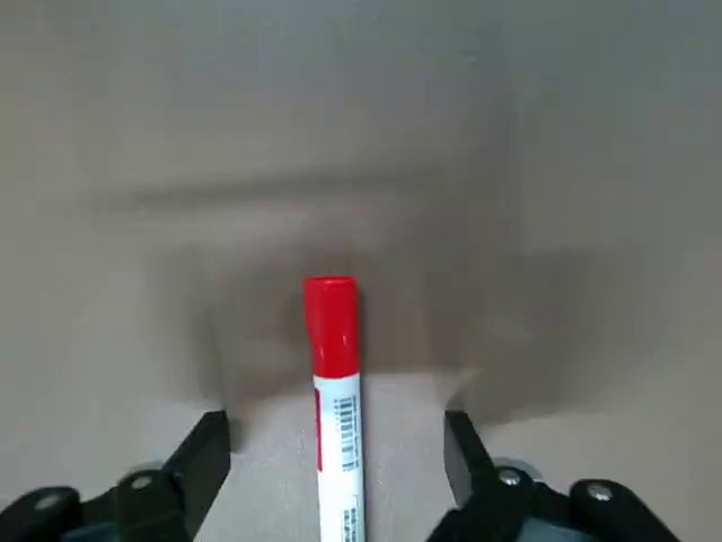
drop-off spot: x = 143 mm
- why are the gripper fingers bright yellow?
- They aren't, they're black.
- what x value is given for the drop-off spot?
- 143 mm
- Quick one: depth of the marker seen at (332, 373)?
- ~5.2 inches
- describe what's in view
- A white marker with a red cap lies on a plain greyish surface between two black gripper fingers, with soft shadows around it.
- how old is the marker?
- Can't tell from a photo.
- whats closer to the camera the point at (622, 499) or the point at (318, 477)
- the point at (622, 499)
